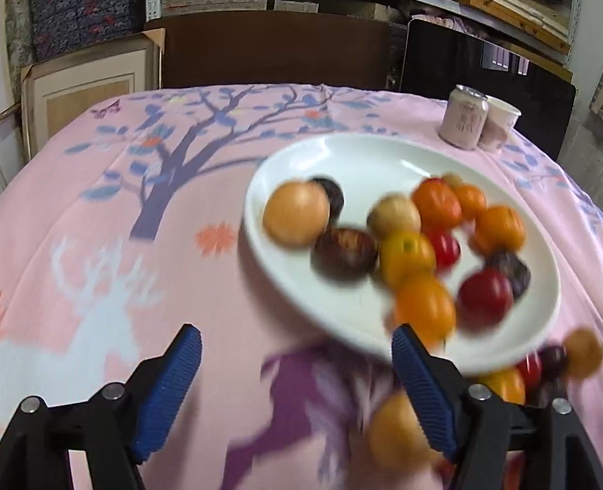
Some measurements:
Which one is farther, camera-wise: the red fruit at column 486, row 298 or the round yellow-orange fruit at column 296, row 214?
A) the round yellow-orange fruit B) the red fruit
Answer:
A)
The white plate at column 351, row 149 is how far from the round yellow-orange fruit at column 296, row 214?
A) 14.1 cm B) 28.7 cm
Answer:
A)
I'd like the distance from the camera to the white plate at column 351, row 149.
A) 7.9 cm B) 30.2 cm C) 59.1 cm D) 15.5 cm
Answer:
B)
Can you tell me whether the point at column 287, row 117 or the point at column 186, row 339 is closer to the camera?
A) the point at column 287, row 117 B) the point at column 186, row 339
Answer:
B)
Give me the direct distance from the point at column 445, row 369 to the red fruit at column 486, row 298.
A) 10.0 cm B) 5.1 cm
Answer:
A)
